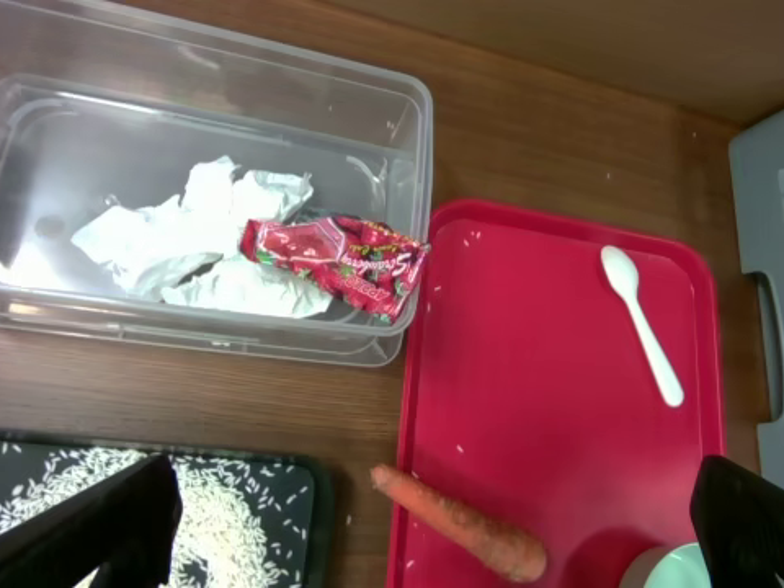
Which way should the wrist camera pan, left or right, to push the white tissue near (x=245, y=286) out of the image soonest? right
From the point of view of a person staring straight into this camera, is the white tissue toward their right or left? right
